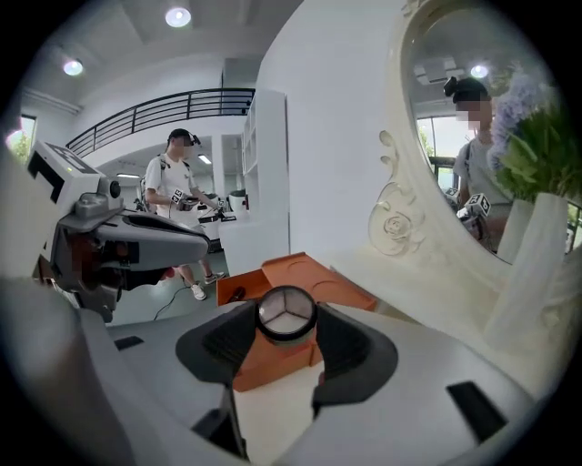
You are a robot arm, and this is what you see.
**Give the depth of the spot at (x=284, y=315) relative to the camera. A rough figure will do. Reply in plain English.**
Looking through the camera, the spot at (x=284, y=315) is about 96mm away.

**Give me the range from the camera to the small round makeup compact at (x=288, y=314). A rough figure will do. Reply in plain English.**
From the viewpoint of this photo, the small round makeup compact at (x=288, y=314) is 96mm away.

**Distance of the spot at (x=285, y=174) from the lens? A rough figure will do. Reply in plain English.**
In this image, the depth of the spot at (x=285, y=174) is roughly 1091mm.

**Find which of the spot at (x=345, y=300) and the spot at (x=207, y=122) lies farther from the camera. Reply in plain English.**
Between the spot at (x=207, y=122) and the spot at (x=345, y=300), the one that lies farther from the camera is the spot at (x=207, y=122).

**Need to know the nearer one: the spot at (x=332, y=175) or the spot at (x=403, y=248). Reply in plain English.**
The spot at (x=332, y=175) and the spot at (x=403, y=248) differ in depth, and the closer of them is the spot at (x=403, y=248).

